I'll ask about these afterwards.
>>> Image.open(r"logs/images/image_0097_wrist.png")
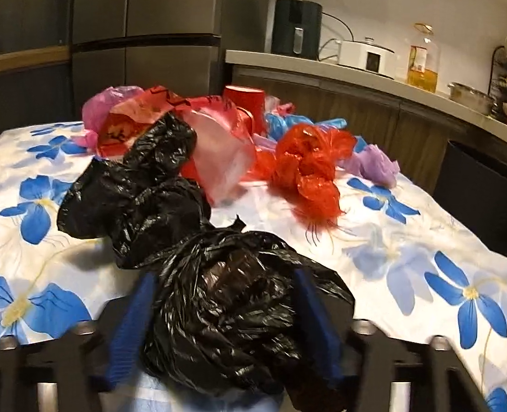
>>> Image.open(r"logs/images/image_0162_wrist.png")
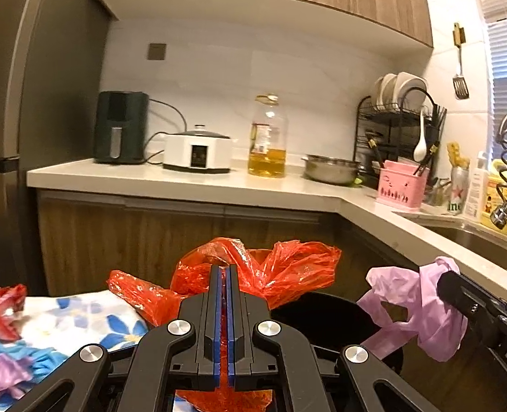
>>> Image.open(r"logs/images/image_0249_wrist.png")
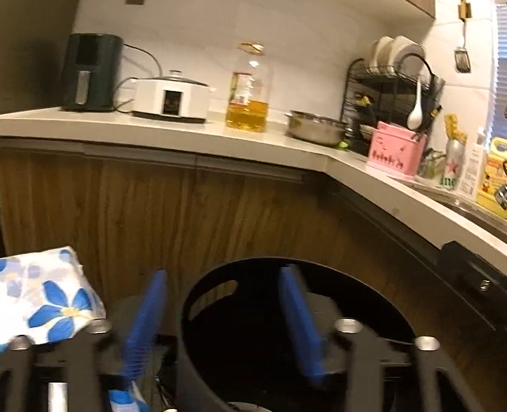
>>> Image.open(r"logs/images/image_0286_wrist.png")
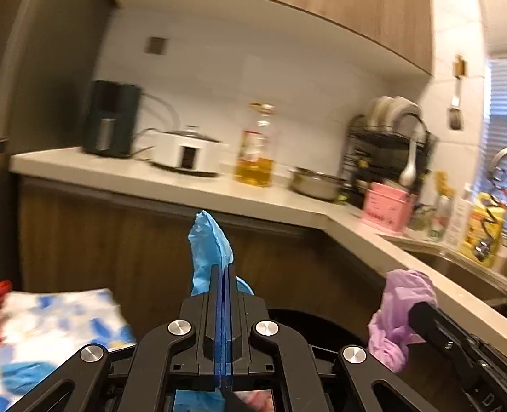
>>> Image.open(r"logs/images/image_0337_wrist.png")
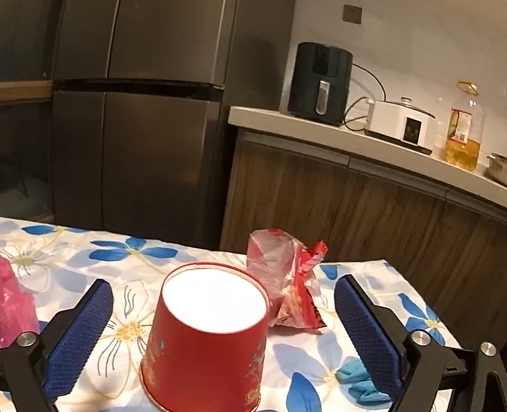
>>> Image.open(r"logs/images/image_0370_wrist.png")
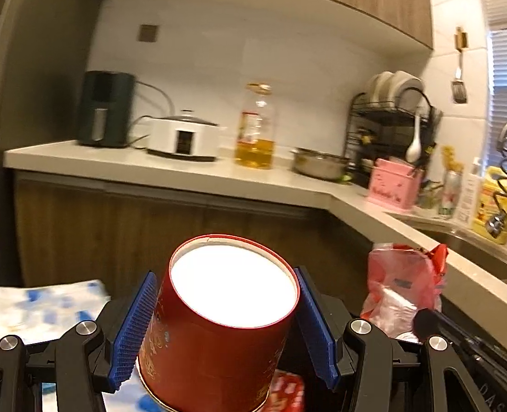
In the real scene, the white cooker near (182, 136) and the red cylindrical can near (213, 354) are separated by 35 inches, point to point.
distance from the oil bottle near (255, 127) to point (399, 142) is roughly 27 inches
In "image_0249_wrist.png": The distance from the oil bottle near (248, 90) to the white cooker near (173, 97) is 11 inches.
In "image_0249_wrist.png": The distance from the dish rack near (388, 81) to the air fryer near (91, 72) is 44 inches.
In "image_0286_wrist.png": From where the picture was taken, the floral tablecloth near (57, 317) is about 13 inches away.
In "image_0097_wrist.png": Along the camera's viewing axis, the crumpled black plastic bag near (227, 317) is 4 inches out.
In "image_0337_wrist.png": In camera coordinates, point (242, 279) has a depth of 5 inches.
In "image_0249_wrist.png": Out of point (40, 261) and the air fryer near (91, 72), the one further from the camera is the air fryer near (91, 72).
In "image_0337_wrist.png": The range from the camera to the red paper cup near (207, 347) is 4 inches.
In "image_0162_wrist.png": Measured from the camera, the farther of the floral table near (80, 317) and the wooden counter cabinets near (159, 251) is the wooden counter cabinets.
